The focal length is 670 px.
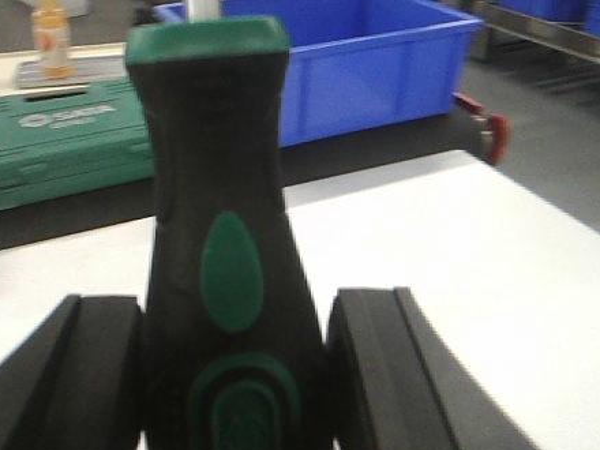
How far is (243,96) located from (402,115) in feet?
3.63

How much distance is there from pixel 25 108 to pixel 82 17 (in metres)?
0.81

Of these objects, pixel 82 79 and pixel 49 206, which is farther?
pixel 82 79

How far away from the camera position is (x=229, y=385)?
3.95 inches

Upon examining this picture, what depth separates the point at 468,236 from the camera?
97.1 cm

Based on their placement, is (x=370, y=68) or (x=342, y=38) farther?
(x=342, y=38)

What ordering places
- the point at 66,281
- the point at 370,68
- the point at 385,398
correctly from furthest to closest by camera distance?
the point at 370,68
the point at 66,281
the point at 385,398

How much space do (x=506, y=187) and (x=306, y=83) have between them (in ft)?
1.15

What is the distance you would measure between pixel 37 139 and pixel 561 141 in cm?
250.8

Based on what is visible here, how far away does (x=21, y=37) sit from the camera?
1.56 meters

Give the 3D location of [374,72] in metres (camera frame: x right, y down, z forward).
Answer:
(0.122, -0.248, 1.099)

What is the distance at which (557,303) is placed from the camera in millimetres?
858

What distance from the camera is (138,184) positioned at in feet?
3.27

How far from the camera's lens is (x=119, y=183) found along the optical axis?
985mm

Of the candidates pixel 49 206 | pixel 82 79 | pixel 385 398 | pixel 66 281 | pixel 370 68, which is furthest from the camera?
pixel 82 79

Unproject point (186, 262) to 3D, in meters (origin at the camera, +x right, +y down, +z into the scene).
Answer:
(-0.017, 0.006, 0.099)

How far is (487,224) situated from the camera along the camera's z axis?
1.00 metres

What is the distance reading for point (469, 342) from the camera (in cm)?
78.9

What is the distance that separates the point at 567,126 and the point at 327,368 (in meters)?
3.24

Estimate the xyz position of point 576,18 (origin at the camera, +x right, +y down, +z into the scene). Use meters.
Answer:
(1.317, -0.995, 3.314)

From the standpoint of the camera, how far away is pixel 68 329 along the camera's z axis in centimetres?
10.1

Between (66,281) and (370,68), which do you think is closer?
(66,281)

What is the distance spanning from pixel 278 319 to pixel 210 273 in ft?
0.04
